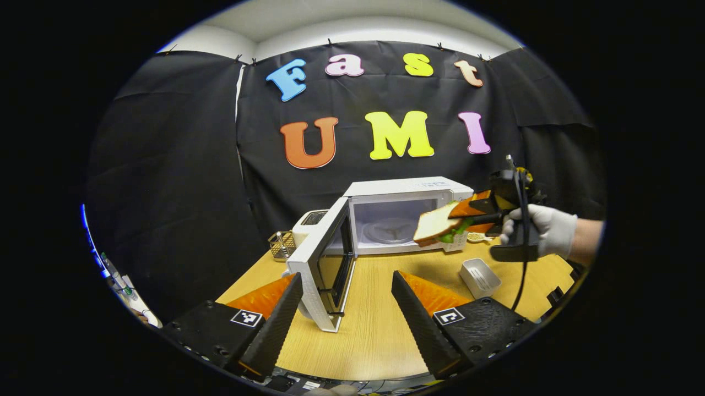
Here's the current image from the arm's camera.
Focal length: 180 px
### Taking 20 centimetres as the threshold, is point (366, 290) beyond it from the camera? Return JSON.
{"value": true}

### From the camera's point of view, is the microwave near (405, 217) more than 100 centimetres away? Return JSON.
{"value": false}

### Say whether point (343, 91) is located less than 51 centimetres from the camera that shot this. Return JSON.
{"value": false}

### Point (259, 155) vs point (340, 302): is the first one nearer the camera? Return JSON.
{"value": false}

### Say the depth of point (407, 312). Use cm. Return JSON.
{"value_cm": 9.5}

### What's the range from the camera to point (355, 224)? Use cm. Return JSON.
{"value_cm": 53.1}

